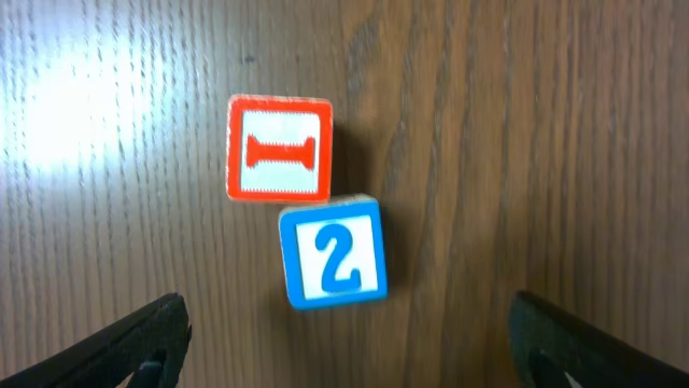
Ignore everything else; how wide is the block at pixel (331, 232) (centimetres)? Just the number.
2.9
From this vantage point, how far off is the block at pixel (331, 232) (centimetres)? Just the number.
10.2
